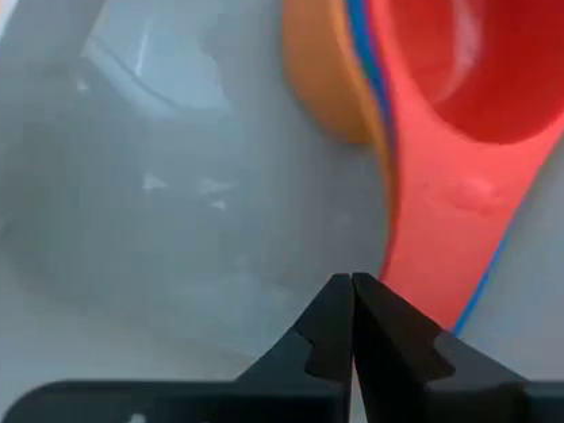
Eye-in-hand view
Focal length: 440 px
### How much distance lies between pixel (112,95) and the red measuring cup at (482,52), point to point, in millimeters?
123 mm

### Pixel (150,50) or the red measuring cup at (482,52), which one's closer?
Closer: pixel (150,50)

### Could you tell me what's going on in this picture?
A dark gripper reaches in from the bottom of the view toward some colourful items that look like nested measuring cups or scoops. A red one is on top, with blue and orange ones showing beneath it. They rest on a smooth, shiny grey surface, and the picture is rather blurry.

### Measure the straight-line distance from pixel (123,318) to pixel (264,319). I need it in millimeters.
Approximately 46 mm.

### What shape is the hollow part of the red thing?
Rounded, like a cup

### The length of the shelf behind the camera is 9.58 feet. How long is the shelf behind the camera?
9.58 feet

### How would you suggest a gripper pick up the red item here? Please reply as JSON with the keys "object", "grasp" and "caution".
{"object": "red scoop-like item", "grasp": "close the jaws gently across the flat part beside the hollow", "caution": "other coloured pieces lie against it and may move along with it"}

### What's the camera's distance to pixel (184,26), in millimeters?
That's 132 mm.

